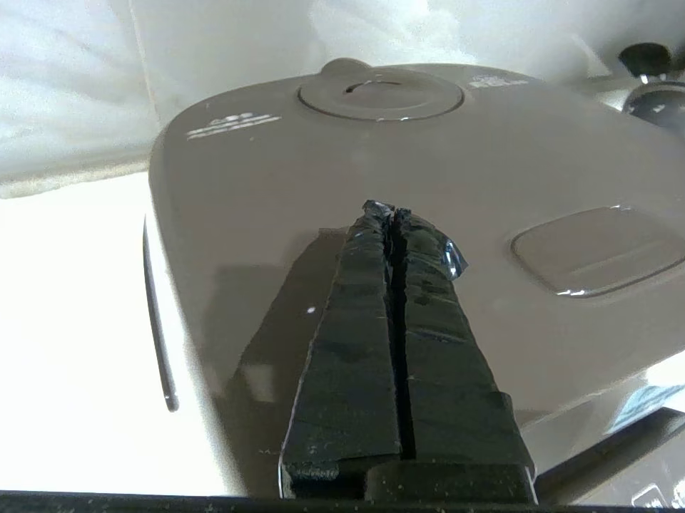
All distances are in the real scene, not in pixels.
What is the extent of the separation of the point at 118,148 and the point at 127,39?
4.83 inches

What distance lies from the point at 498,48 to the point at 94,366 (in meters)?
0.541

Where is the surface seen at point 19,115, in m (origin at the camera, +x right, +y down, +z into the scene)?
(-0.271, -0.118, 0.388)

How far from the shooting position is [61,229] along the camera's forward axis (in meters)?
0.419

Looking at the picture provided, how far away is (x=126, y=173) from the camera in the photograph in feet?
1.511

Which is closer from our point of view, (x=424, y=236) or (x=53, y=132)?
(x=424, y=236)

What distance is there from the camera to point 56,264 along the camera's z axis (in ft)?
1.339

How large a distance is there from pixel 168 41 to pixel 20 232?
0.212m

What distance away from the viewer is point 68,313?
0.399 m

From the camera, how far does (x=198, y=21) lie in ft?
1.234

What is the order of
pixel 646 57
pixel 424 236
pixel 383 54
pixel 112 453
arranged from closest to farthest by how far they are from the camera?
1. pixel 424 236
2. pixel 112 453
3. pixel 383 54
4. pixel 646 57

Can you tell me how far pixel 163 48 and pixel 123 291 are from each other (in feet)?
0.701

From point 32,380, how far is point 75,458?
7.3 cm

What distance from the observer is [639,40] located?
0.633m

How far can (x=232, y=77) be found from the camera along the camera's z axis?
0.438 m

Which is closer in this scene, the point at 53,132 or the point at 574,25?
the point at 53,132

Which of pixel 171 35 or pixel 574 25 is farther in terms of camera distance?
pixel 574 25

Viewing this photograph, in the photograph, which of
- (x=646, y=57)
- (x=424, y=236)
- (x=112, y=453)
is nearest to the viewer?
(x=424, y=236)

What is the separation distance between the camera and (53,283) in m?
0.403

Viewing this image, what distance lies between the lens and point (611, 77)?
673 mm

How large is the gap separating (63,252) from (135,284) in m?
0.068

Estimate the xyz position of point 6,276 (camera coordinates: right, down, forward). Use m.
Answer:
(-0.288, 0.017, 0.395)

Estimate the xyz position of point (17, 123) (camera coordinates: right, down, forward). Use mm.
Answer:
(-277, -113, 394)
